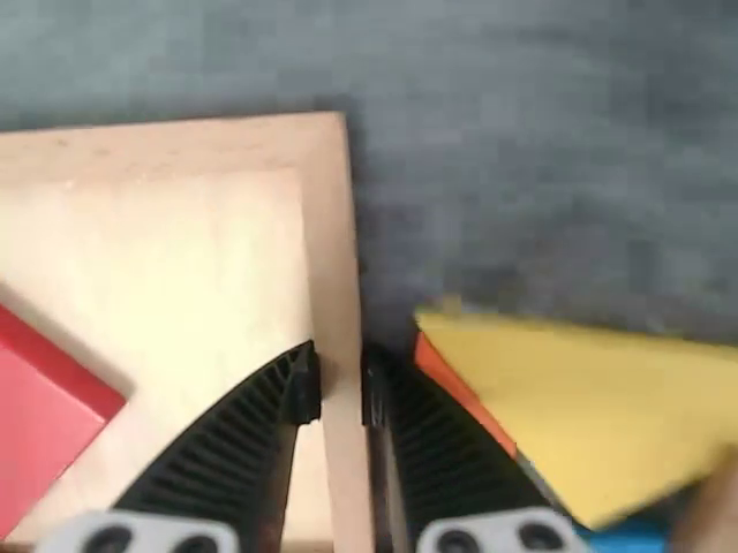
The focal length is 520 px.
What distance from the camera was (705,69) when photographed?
3.97 inches

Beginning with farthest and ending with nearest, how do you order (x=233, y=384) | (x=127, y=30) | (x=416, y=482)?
(x=233, y=384) > (x=127, y=30) > (x=416, y=482)

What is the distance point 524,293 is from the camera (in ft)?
0.388

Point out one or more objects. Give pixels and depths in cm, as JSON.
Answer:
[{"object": "red triangle", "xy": [40, 404], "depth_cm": 12.7}]

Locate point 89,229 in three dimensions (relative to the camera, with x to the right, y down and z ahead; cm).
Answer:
(-6.1, -0.9, 11.8)

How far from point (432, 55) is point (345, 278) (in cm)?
4.8

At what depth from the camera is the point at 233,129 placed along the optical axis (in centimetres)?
10.2

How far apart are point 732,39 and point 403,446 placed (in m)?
0.098

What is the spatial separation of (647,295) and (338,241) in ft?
0.228

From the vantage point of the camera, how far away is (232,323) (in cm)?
12.5

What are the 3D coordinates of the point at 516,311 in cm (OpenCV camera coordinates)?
(3.5, 0.9, 12.0)

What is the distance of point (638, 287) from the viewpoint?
11.6 cm

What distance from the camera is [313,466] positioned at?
13.8 centimetres

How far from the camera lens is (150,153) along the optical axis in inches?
4.12

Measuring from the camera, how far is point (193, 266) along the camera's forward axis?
4.71 inches

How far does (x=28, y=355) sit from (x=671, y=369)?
0.148m

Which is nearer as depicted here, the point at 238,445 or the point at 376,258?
the point at 238,445

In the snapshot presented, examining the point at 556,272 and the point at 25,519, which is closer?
the point at 556,272
